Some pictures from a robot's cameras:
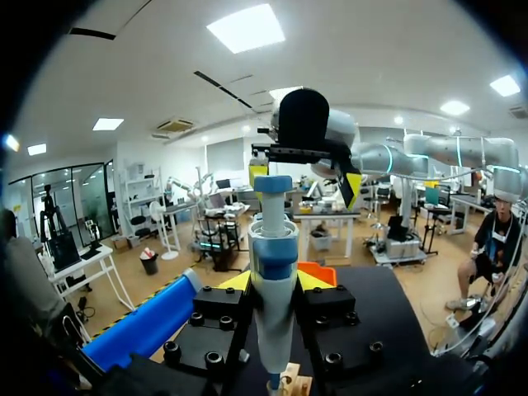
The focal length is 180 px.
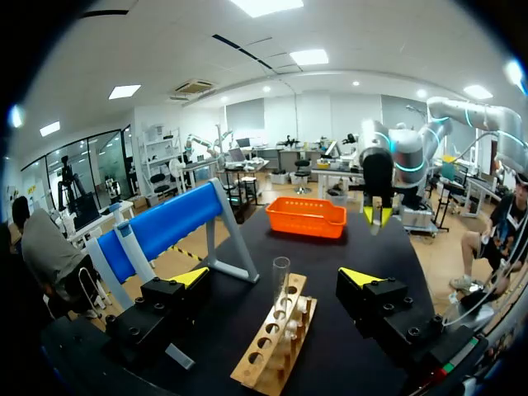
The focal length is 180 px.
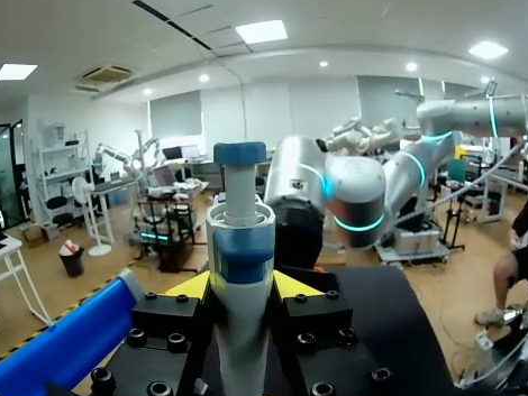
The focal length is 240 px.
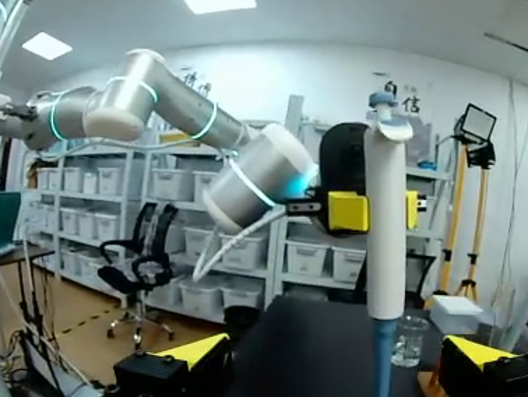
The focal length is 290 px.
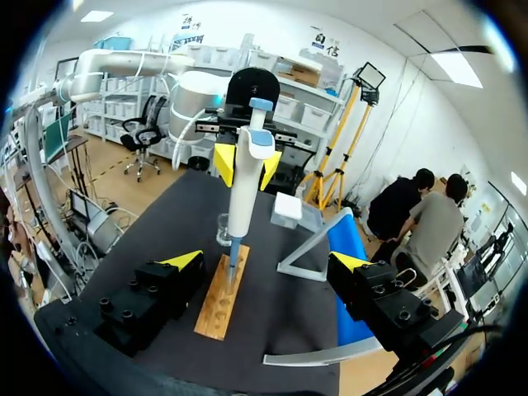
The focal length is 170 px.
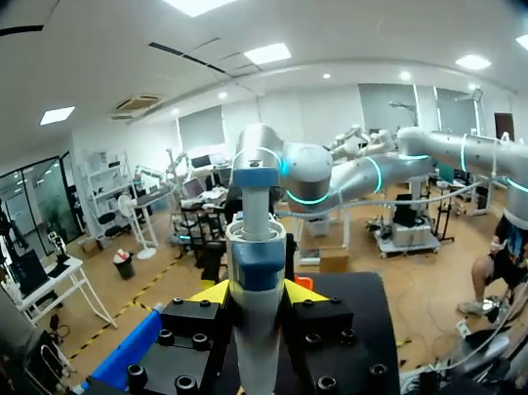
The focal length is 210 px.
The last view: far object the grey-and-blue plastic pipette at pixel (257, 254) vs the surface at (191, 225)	The surface at (191, 225)
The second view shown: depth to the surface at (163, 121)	12ft
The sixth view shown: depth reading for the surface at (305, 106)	16ft
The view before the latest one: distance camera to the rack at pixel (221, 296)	1ft
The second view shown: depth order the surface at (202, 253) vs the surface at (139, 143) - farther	The surface at (139, 143)
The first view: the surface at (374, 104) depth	9ft
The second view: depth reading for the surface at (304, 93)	14ft
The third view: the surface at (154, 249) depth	8ft
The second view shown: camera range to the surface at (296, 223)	2ft
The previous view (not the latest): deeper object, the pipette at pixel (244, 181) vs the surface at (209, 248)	The surface at (209, 248)
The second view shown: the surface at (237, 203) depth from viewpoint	8ft
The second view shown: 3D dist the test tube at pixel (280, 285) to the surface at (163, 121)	17ft
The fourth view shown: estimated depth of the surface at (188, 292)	7ft
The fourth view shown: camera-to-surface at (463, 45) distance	6ft
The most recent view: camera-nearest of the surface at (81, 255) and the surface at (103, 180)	The surface at (81, 255)
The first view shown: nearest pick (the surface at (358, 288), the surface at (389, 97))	The surface at (358, 288)
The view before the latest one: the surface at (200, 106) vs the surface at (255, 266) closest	The surface at (200, 106)
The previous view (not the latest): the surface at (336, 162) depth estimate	8ft
